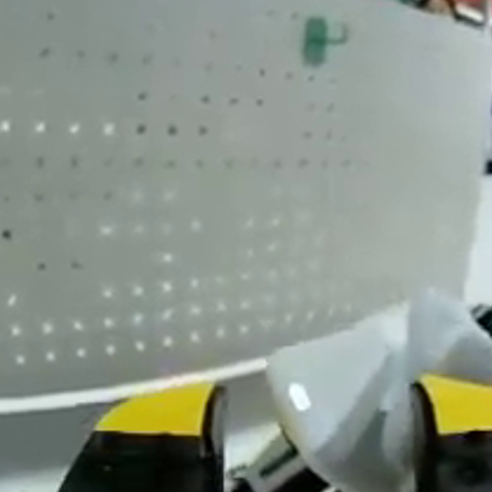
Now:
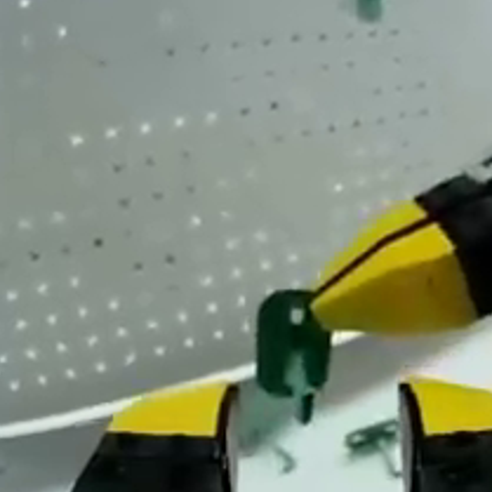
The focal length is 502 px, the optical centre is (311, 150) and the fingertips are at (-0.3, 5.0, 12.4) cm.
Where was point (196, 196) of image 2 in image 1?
[112, 206]
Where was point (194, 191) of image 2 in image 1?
[110, 201]
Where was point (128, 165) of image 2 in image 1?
[51, 162]
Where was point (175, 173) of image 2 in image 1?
[95, 179]
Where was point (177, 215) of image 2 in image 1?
[90, 222]
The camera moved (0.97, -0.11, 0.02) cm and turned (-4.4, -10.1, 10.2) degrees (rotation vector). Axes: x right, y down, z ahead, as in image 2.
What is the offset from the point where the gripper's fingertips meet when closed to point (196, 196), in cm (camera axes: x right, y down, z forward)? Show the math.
In image 1: (112, 206)
Lens distortion: too large to triangulate
Depth by eye ≈ 37.7 cm
Right of the camera ≈ -8.8 cm
Down from the camera ≈ 3.5 cm
From the fingertips = (right, down, depth) − fingertips = (-8.8, 3.5, 37.7) − (-0.3, 5.0, 12.4) = (-8.5, -1.5, 25.3) cm
Between the fingers? no
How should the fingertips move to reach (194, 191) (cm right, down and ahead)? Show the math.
In image 1: (110, 201)
Lens distortion: too large to triangulate
Depth by eye ≈ 37.5 cm
Right of the camera ≈ -8.9 cm
Down from the camera ≈ 3.1 cm
From the fingertips = (right, down, depth) − fingertips = (-8.9, 3.1, 37.5) − (-0.3, 5.0, 12.4) = (-8.6, -1.9, 25.1) cm
Between the fingers? no
